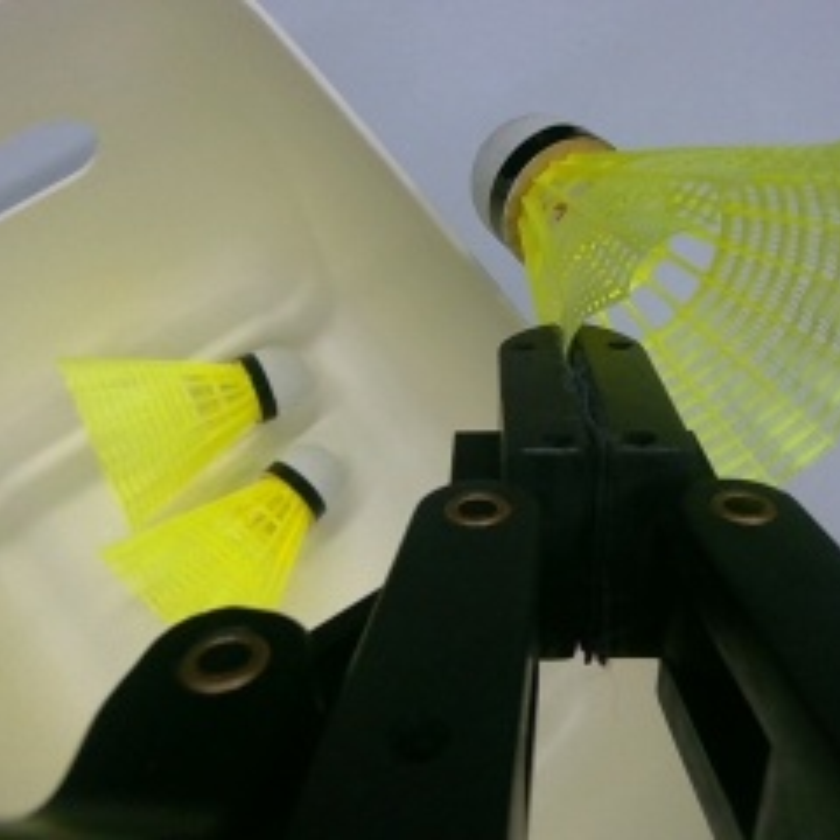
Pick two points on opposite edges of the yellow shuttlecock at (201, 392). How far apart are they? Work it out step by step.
Actual size ≈ 7.4 cm
Endpoints: (93, 447), (287, 350)
Size in the image = sqrt((287 - 93)^2 + (447 - 350)^2) = 217 px
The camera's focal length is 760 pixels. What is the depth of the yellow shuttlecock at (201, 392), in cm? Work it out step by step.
Depth = focal length * actual size / size in the image = 760 * 7.4 / 217 = 25.9 cm
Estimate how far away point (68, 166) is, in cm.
21.9
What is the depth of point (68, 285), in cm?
25.8
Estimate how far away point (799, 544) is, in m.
0.073
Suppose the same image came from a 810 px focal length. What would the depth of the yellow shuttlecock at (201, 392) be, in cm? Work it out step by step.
Depth = focal length * actual size / size in the image = 810 * 7.4 / 217 = 27.6 cm
